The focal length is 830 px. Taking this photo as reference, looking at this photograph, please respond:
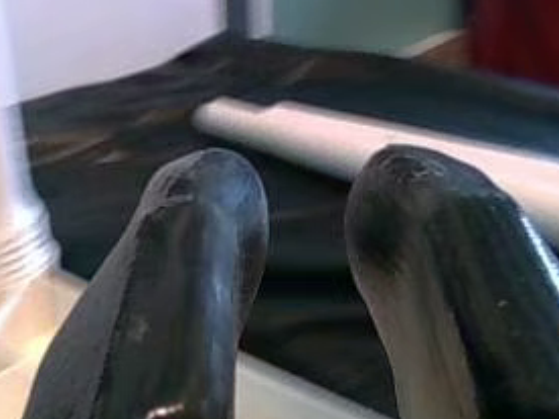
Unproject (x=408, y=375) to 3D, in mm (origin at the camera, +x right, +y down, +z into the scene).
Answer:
(12, 15, 81)

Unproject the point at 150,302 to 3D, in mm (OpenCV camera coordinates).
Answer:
(-10, 7, 68)

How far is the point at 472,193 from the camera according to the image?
81 millimetres

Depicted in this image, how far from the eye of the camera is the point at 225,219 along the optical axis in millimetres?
82

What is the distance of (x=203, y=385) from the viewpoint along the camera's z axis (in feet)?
0.205

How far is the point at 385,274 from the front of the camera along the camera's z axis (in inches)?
3.47

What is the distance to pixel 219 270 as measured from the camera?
0.074 metres

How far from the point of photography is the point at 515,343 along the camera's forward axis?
0.212 ft

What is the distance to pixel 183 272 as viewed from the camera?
2.80 inches

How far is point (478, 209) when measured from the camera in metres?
0.078

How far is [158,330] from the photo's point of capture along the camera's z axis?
2.57 inches

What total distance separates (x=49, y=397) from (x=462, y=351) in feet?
0.108

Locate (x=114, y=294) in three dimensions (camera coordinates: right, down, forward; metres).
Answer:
(-0.014, 0.007, 0.071)
